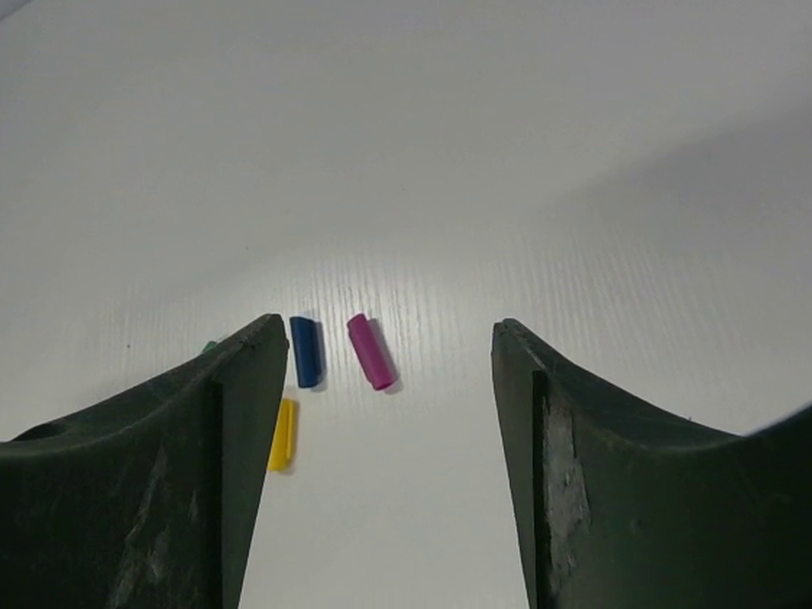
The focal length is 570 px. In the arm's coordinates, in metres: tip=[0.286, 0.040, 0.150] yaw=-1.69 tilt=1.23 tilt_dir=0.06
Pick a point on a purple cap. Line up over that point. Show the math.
Purple cap: at (372, 359)
Spot straight below the gripper: (542, 374)
Gap right in the picture ≈ -0.088 m
Gap up in the picture ≈ 0.011 m
Picture right, in the arm's axes = (cos(yaw), sin(yaw)) = (cos(-1.69), sin(-1.69)) = (-0.119, -0.993)
Picture up, in the arm's axes = (-sin(yaw), cos(yaw)) = (0.993, -0.119)
Move = gap right × picture right + gap up × picture up = -0.088 × (-0.119, -0.993) + 0.011 × (0.993, -0.119) = (0.021, 0.086) m
Target = tip + move = (0.286, 0.040) + (0.021, 0.086) = (0.307, 0.126) m
Distance to move = √(0.021² + 0.086²) = 0.089 m
Lined up before moving (within 0.02 m)? 0.089 ≥ 0.02, so no
